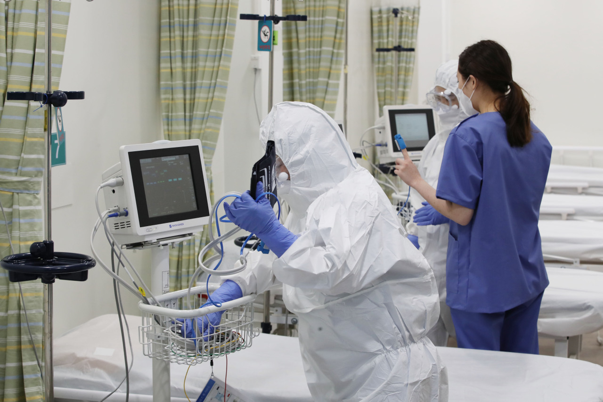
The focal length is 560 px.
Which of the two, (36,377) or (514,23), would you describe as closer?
(36,377)

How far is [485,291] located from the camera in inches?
84.4

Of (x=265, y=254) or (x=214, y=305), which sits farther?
(x=265, y=254)

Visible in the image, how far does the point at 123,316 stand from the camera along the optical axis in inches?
90.4

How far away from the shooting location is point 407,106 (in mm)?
4145

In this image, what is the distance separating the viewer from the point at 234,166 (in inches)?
149

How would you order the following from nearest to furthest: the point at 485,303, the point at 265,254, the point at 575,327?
1. the point at 265,254
2. the point at 485,303
3. the point at 575,327

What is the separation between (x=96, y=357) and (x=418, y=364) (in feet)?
4.00

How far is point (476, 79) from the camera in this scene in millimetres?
2182

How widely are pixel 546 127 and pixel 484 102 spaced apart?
504cm

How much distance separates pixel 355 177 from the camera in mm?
1544

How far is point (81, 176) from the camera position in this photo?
2.48 m

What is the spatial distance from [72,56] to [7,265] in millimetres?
1249

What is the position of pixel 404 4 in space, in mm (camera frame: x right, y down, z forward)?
(996, -1901, 5406)

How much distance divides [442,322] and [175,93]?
181 cm

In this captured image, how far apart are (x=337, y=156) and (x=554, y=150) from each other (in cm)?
573

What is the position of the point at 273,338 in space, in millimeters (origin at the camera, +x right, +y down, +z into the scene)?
(-118, 590, 2396)

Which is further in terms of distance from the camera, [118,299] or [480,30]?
[480,30]

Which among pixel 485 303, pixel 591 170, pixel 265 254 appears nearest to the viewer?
pixel 265 254

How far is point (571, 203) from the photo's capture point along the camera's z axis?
15.9ft

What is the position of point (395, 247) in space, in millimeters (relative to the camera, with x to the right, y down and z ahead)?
(248, 123, 1479)

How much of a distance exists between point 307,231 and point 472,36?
6436 mm

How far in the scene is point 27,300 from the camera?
6.12 feet
